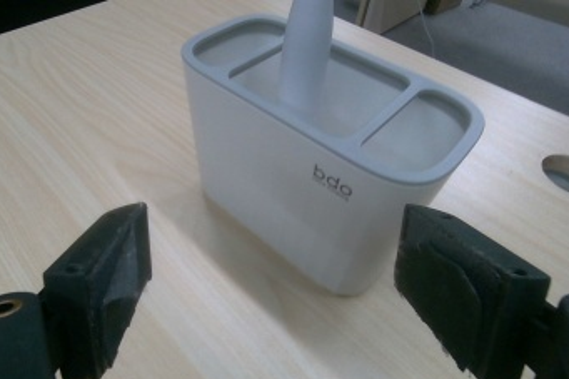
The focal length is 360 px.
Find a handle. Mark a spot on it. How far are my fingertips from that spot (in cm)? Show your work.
Where the fingertips would meet: pixel (268, 221), depth ≈ 11.2 cm
Handle: pixel (304, 50), depth ≈ 16.9 cm
Forward = object depth - fingertip depth = 16.9 - 11.2 = 5.7 cm
Right of the fingertips ≈ 2.1 cm
Down from the fingertips ≈ -7.6 cm
Distance = sqrt(forward^2 + right^2 + down^2) = sqrt(5.7^2 + 2.1^2 + (-7.6)^2) = 9.7 cm
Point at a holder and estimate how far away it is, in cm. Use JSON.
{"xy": [304, 177], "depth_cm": 17.3}
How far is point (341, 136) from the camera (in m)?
0.233
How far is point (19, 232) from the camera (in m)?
0.252
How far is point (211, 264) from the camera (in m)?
0.241
